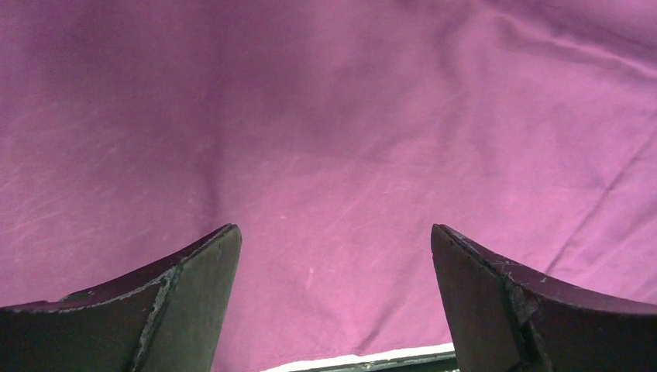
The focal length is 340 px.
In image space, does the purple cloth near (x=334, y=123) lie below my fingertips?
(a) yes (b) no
b
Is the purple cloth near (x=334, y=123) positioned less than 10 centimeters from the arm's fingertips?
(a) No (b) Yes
b
